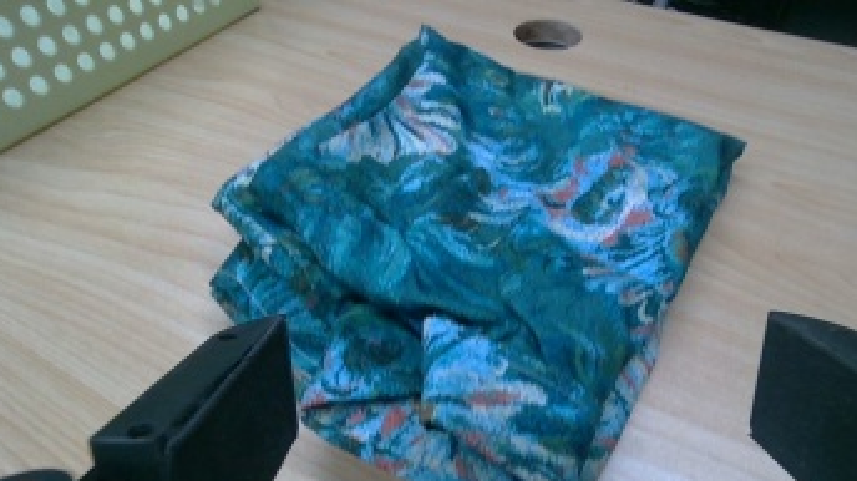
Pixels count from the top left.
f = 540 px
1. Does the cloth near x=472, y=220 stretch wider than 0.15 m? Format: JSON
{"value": true}
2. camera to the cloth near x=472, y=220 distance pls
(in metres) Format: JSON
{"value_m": 0.235}
